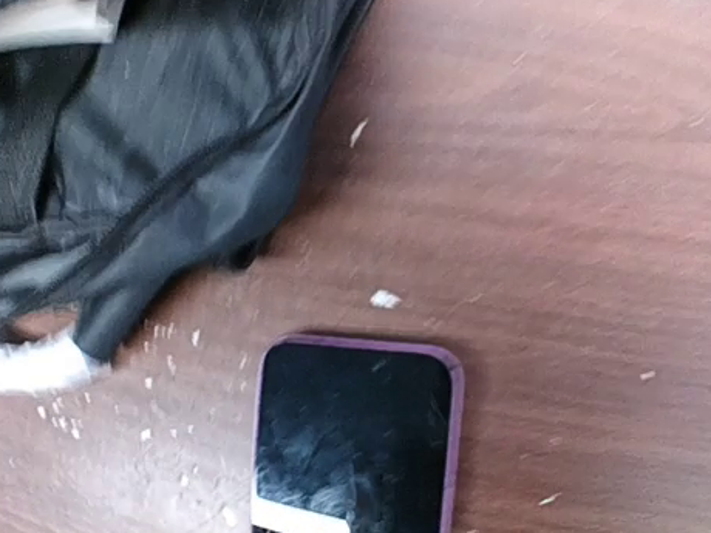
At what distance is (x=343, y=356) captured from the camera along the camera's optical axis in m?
0.181

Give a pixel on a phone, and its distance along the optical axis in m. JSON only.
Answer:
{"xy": [353, 502], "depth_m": 0.170}

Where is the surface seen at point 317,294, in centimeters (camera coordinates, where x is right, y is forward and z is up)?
(-1.4, 19.4, -1.0)

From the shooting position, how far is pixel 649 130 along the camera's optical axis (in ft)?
0.602

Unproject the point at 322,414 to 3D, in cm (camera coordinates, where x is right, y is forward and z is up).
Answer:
(-1.2, 17.8, -5.1)

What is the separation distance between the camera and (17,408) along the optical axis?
0.691 ft

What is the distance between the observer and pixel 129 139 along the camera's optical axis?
0.194 metres

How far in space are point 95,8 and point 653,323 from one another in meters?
0.267

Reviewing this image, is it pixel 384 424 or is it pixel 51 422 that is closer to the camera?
pixel 384 424

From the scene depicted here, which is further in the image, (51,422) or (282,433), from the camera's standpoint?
(51,422)

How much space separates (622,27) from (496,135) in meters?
0.084

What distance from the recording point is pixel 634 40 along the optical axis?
0.193 meters

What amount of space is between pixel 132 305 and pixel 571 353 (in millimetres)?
159

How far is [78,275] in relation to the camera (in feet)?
0.571

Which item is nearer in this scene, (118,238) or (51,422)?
(118,238)

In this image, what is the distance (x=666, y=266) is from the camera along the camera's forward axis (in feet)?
0.562

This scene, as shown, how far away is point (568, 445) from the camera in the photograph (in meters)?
0.165

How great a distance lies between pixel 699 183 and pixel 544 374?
101mm
